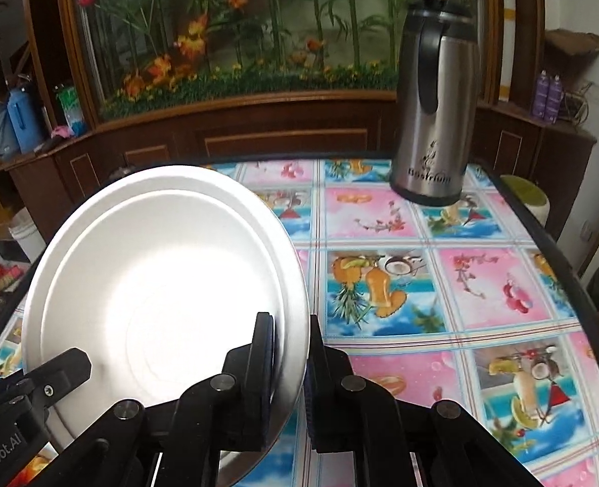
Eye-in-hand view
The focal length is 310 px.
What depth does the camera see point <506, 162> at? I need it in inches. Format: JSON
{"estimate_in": 44.6}
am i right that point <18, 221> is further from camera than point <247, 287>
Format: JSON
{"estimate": true}
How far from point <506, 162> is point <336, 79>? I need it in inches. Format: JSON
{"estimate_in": 32.5}
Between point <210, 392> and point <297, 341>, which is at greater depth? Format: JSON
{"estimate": "point <297, 341>"}
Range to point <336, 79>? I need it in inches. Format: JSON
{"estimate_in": 42.9}
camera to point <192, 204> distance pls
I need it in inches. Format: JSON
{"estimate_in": 5.5}
